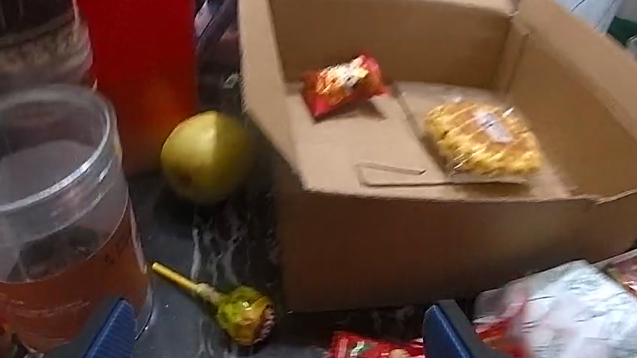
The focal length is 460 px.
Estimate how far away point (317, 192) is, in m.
0.17
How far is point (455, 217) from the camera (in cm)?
18.5
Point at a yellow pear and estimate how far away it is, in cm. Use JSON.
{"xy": [205, 156], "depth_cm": 25.8}
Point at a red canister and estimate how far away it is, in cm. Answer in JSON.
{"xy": [134, 33], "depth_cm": 23.8}
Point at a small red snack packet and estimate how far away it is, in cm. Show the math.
Pixel: (343, 83)
Opposite edges: (304, 100), (381, 72)
Apparent span = √((381 - 304)² + (100 - 72)²) = 82 px
True span ≈ 6.8 cm
Distance from the camera = focal length × true span / apparent span = 460 × 6.8 / 82 = 38.1 cm
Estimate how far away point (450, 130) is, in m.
0.31
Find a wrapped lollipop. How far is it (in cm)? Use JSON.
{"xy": [237, 309], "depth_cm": 20.8}
